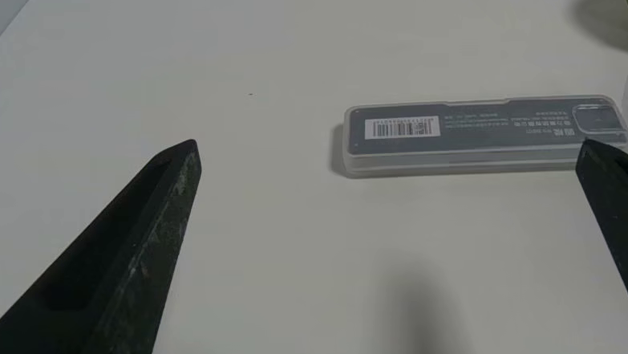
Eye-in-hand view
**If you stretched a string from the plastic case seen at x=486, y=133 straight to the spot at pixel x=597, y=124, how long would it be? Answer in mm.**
48 mm

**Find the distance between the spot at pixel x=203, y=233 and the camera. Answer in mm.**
230 mm

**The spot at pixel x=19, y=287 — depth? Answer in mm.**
224 mm

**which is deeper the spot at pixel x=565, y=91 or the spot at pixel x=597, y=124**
The spot at pixel x=565, y=91

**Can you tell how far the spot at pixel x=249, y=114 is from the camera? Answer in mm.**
280 mm

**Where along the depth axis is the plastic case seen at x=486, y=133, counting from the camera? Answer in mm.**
224 mm

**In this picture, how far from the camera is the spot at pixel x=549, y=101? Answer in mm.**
231 mm

